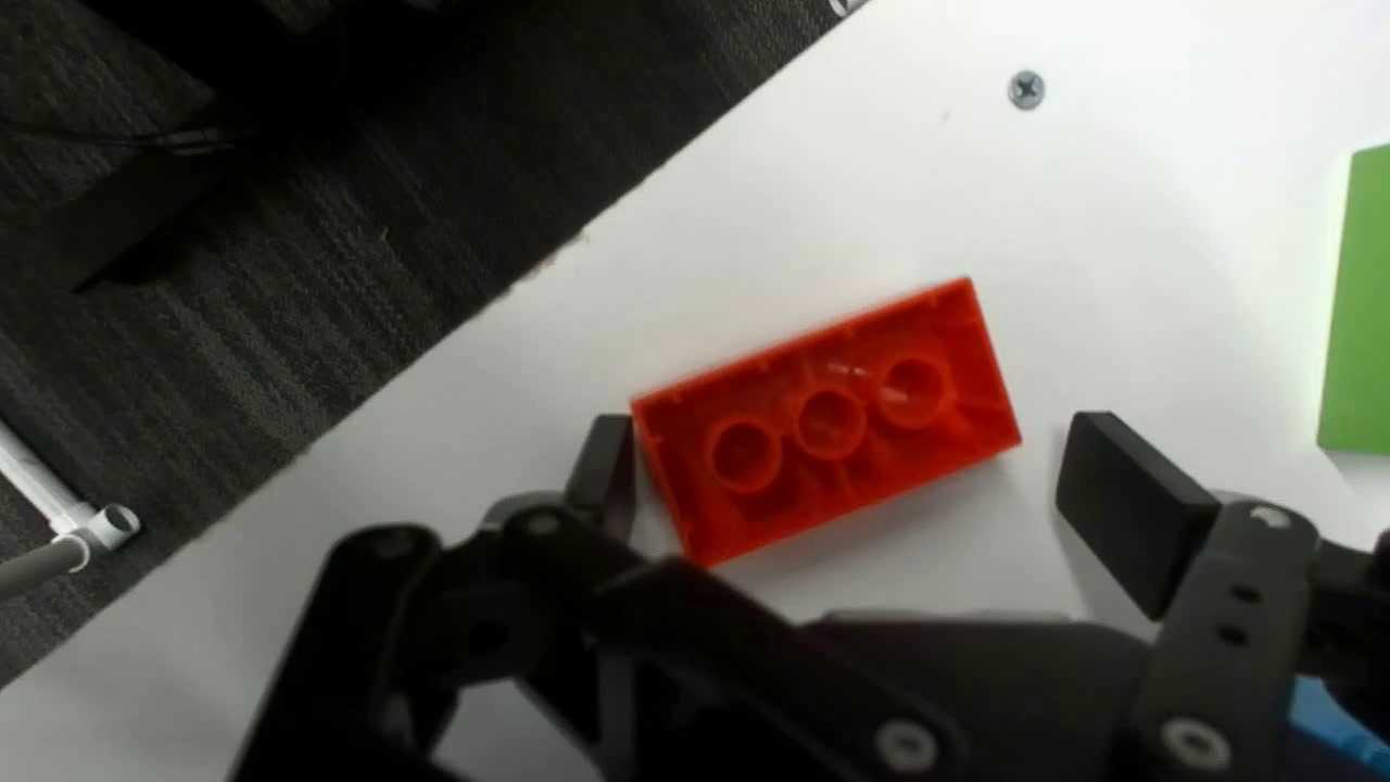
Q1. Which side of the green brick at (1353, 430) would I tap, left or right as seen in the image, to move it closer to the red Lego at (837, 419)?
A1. right

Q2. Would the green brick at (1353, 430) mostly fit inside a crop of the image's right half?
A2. yes

